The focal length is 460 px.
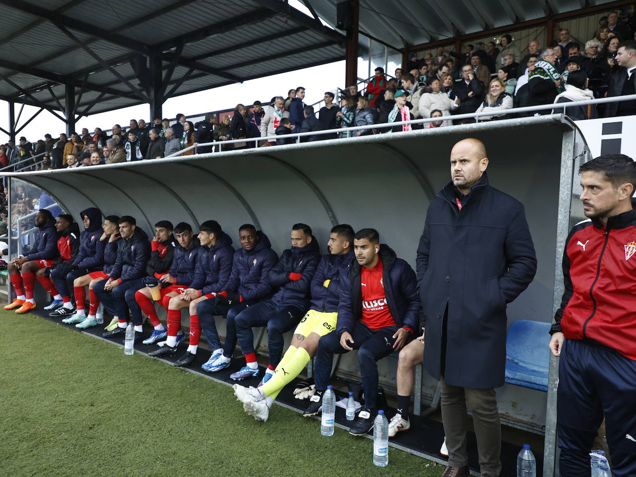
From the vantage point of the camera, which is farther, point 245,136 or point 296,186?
point 245,136

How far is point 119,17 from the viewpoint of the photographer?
444 inches

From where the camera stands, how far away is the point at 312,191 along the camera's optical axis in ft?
15.1

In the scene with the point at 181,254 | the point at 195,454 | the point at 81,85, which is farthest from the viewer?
the point at 81,85

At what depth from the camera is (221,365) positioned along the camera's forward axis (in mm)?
4367

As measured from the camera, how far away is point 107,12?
11.0 meters

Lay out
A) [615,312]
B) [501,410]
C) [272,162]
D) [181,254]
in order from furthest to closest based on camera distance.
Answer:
1. [181,254]
2. [272,162]
3. [501,410]
4. [615,312]

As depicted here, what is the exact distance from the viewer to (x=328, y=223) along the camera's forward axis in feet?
15.5

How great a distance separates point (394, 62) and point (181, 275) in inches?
354

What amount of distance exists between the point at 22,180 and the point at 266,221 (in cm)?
447

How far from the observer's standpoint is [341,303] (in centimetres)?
366

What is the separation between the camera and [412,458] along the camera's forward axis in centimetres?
284

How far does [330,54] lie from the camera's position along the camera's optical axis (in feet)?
44.1

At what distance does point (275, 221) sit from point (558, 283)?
334 cm

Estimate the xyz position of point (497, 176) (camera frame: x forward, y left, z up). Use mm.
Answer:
(3476, -1363, 472)

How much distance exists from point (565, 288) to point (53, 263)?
708 centimetres

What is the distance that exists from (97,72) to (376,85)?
11.6m

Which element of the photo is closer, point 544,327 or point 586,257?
point 586,257

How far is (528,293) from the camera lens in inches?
137

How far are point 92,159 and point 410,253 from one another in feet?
23.8

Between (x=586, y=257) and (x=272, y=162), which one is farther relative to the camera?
(x=272, y=162)

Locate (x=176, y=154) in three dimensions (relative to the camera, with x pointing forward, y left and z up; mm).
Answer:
(5867, 1834, 1081)

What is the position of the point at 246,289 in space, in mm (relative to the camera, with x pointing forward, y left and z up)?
(4764, 755, -533)
